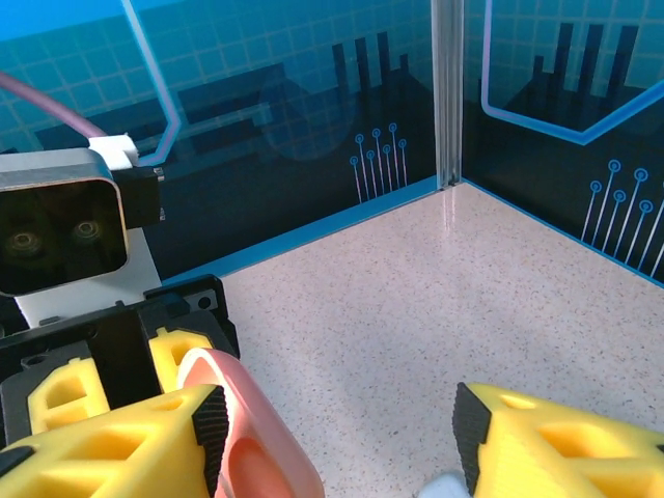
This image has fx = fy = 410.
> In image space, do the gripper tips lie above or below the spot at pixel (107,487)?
above
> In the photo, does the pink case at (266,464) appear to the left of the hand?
yes
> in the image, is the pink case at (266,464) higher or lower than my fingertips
lower
